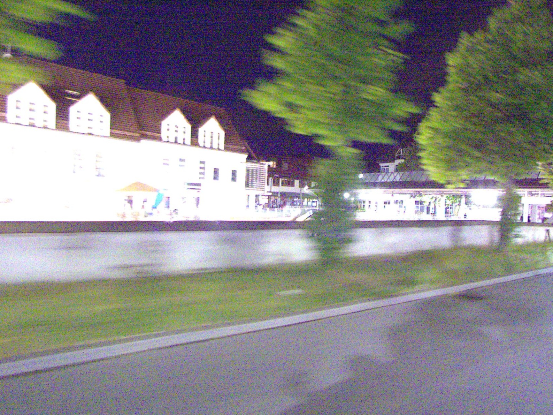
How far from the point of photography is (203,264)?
674cm

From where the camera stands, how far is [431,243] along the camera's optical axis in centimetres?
1119

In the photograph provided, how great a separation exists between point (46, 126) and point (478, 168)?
97.8ft

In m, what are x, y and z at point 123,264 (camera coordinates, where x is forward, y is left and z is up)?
(6.00, 2.69, -0.97)

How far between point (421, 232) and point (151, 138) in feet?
94.0

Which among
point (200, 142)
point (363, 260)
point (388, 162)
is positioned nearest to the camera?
point (363, 260)

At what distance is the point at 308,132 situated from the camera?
6.80 metres

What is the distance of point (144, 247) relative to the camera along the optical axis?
20.2 ft

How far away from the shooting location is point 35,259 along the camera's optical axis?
5351 millimetres

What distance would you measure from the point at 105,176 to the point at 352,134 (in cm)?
2890

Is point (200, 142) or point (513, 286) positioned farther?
point (200, 142)

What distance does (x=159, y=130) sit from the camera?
34.5m

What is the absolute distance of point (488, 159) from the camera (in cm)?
1056

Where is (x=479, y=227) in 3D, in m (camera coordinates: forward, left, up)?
(13.27, -7.82, -0.72)

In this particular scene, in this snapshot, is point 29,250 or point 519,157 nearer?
point 29,250

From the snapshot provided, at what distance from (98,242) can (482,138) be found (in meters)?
11.0

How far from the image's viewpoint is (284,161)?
74627 millimetres

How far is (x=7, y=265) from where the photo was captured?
515 cm

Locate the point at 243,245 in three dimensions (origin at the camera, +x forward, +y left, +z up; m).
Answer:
(7.22, 0.71, -0.76)

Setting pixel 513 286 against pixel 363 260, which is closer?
pixel 513 286

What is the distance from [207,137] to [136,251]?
32186 mm

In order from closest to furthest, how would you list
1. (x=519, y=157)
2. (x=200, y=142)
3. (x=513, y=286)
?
(x=513, y=286)
(x=519, y=157)
(x=200, y=142)

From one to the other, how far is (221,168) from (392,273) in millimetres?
33079
